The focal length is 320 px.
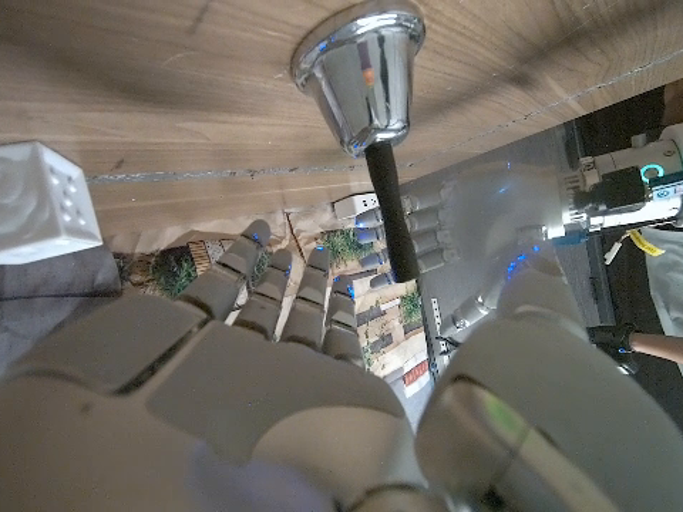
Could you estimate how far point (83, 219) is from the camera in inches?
7.87

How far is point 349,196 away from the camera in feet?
2.538

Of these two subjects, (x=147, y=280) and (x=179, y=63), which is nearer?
(x=179, y=63)

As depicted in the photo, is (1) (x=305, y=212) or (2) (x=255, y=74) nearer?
(2) (x=255, y=74)

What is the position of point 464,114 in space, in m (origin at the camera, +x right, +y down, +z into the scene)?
(0.137, -0.146, 0.370)

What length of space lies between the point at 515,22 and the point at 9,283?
1.888 feet

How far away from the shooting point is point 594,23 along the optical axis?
0.239 meters

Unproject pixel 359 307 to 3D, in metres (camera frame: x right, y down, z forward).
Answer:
(0.043, 0.123, 0.812)

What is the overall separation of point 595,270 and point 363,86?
5.989ft

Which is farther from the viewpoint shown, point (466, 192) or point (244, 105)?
point (466, 192)

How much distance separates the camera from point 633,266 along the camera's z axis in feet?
4.785

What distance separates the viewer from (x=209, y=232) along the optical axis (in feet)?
1.855

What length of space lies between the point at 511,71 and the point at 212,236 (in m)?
0.486

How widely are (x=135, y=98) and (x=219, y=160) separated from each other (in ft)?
0.394

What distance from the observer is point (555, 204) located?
285mm

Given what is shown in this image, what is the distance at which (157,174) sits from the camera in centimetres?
27.0

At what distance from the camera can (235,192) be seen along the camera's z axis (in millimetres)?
422
